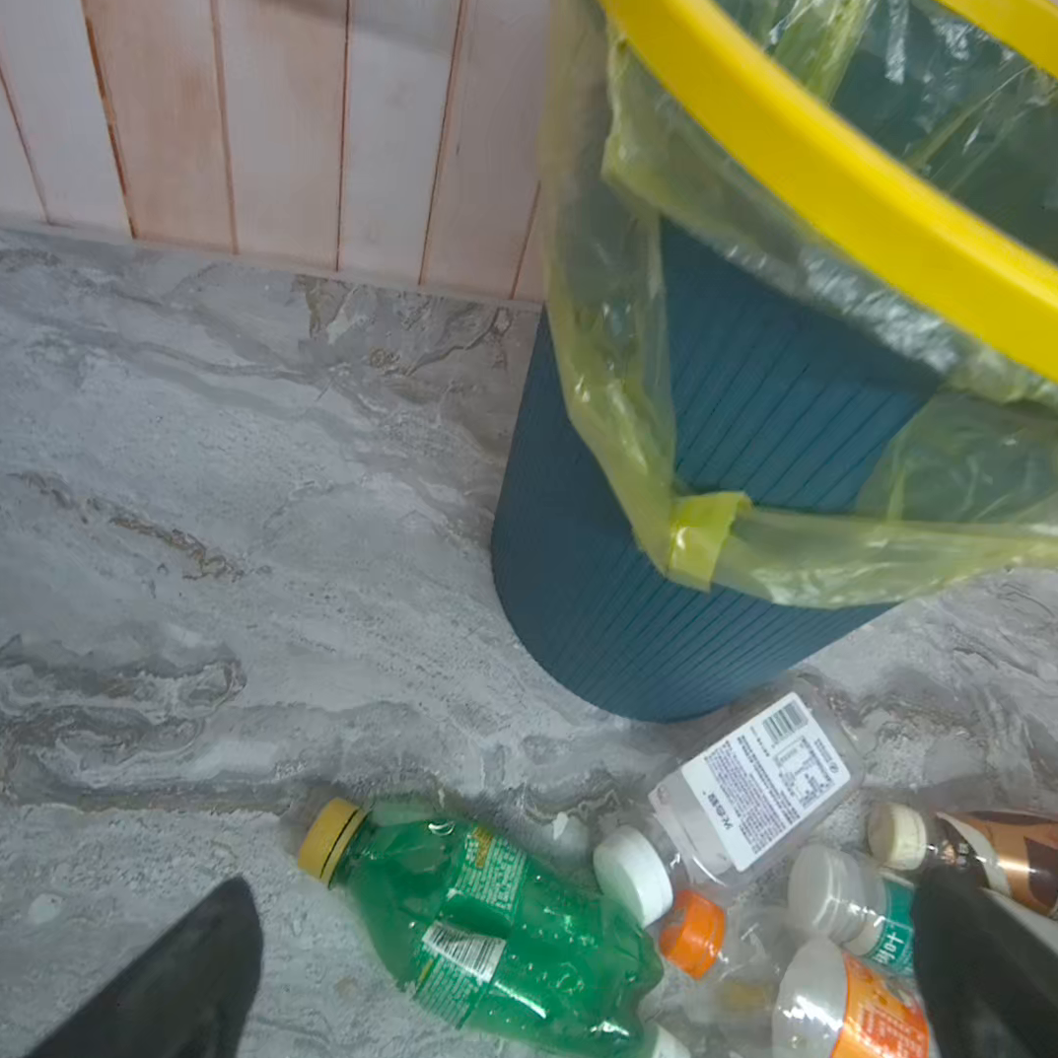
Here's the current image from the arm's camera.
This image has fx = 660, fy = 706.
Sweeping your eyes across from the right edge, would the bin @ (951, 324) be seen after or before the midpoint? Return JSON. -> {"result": "before"}
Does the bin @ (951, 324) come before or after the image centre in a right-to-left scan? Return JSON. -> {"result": "before"}
